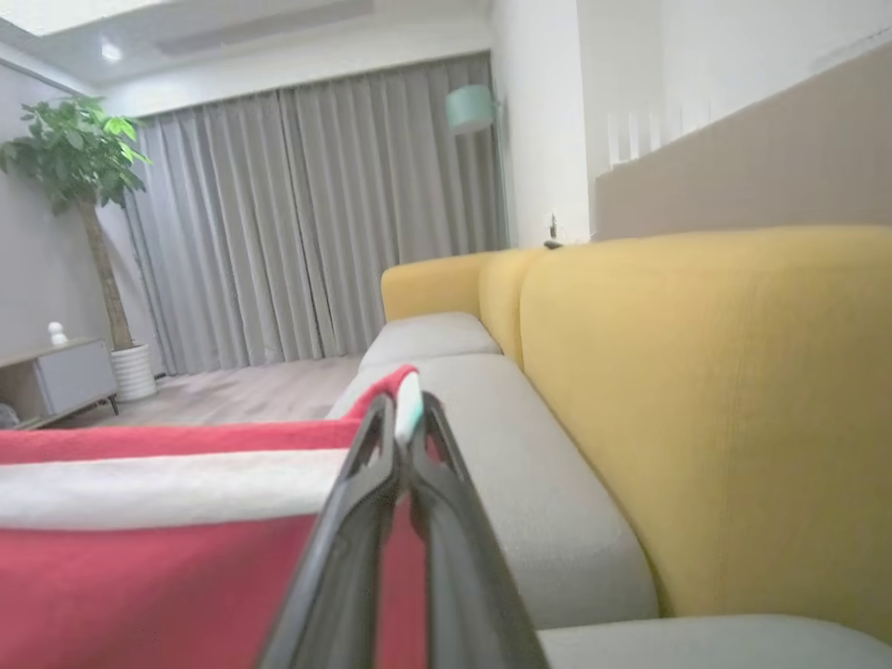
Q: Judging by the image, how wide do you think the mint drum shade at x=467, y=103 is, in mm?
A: Around 284 mm, I'd say.
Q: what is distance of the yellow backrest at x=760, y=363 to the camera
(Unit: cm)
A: Estimated at 42.5 cm.
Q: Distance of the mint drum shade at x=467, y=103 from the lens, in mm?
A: The camera is 2761 mm from the mint drum shade at x=467, y=103.
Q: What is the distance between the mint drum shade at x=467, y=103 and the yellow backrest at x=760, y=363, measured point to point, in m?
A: Around 2.844 m, point to point.
